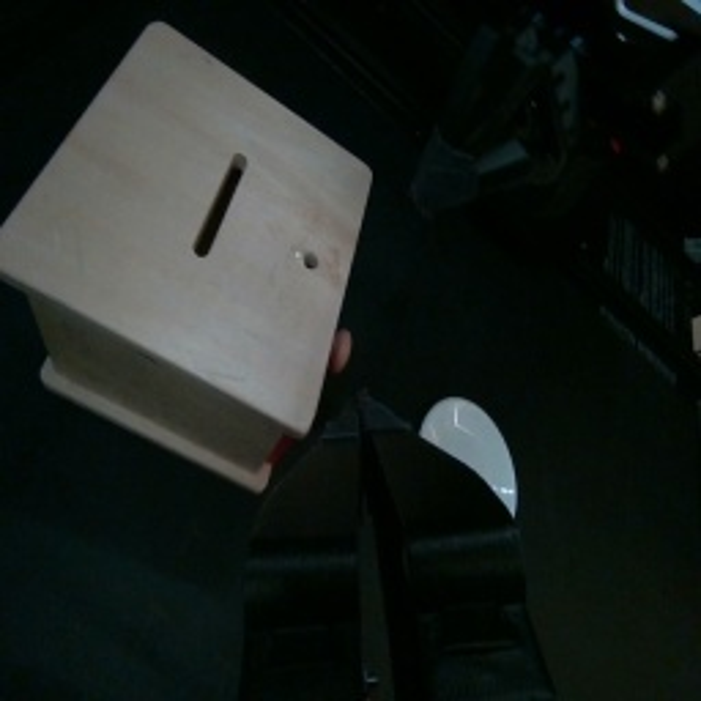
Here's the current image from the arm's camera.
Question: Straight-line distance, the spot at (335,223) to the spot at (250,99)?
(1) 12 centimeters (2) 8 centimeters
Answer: 2

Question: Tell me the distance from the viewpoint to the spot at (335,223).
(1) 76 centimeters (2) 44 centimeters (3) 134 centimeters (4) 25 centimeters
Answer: 4

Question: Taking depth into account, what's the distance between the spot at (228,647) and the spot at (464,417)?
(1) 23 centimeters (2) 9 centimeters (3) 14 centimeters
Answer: 1

